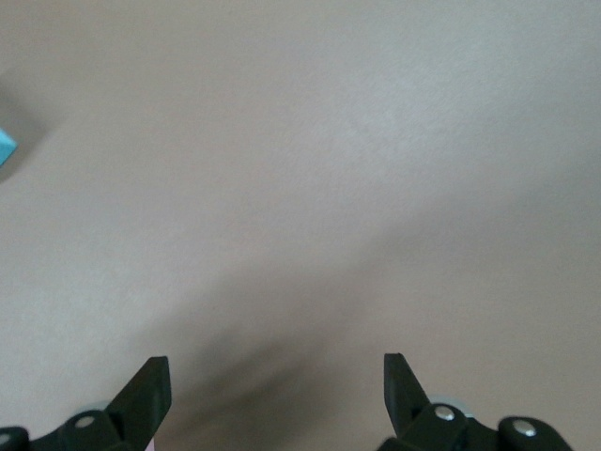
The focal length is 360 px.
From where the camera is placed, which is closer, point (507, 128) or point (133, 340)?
point (507, 128)

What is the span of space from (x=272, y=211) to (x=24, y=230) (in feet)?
0.70

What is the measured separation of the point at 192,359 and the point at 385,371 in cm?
20.8

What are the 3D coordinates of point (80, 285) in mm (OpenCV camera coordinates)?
(-188, 49, 305)

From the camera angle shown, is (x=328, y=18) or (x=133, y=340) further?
(x=133, y=340)

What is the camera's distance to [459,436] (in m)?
0.10

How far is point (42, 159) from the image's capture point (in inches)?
11.90

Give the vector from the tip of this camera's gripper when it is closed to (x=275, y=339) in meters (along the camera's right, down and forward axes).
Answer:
(-0.011, 0.033, 0.134)

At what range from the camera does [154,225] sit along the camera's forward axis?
300mm

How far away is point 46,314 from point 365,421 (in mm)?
284

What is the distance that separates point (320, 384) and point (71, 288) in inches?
8.83

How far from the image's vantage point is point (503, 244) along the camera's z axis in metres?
0.28

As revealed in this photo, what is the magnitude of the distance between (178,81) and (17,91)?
138mm

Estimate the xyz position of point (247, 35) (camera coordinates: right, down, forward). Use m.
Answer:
(-0.044, -0.153, 0.289)

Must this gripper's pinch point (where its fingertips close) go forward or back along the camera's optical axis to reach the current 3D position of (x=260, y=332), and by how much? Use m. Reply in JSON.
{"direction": "forward", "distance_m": 0.134}

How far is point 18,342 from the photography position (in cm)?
31.0

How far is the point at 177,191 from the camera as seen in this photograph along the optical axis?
29.7cm

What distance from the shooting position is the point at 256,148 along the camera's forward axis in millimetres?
292

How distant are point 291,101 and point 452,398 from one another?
0.889 ft

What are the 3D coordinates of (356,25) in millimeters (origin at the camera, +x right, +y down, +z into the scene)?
(42, -158, 283)

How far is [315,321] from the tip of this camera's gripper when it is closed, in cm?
13.4

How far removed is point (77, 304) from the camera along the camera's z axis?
30.6 centimetres

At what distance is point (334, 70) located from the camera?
0.29m

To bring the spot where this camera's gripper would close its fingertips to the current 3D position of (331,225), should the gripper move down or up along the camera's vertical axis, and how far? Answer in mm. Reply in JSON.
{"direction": "up", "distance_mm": 61}
